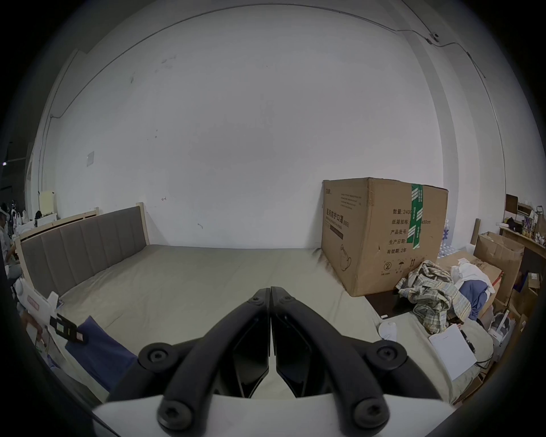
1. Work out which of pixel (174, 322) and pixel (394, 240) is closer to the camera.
Pixel (174, 322)
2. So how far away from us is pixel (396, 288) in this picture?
578 millimetres
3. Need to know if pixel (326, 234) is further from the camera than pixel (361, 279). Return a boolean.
True
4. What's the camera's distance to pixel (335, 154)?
1041 millimetres
